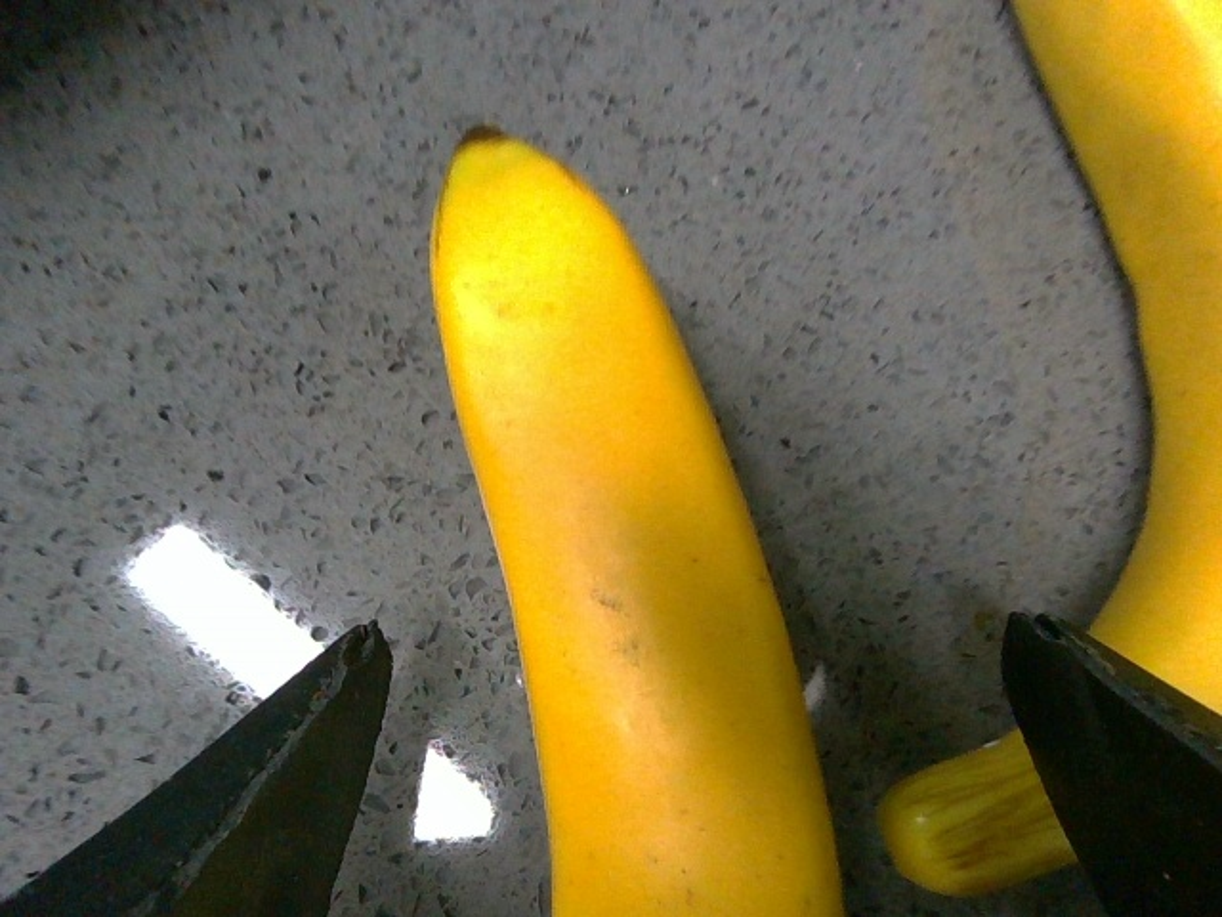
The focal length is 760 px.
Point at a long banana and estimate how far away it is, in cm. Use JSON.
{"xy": [673, 730], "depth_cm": 9.2}
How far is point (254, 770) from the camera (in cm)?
7.1
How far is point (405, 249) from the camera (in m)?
0.141
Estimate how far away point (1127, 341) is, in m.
0.146
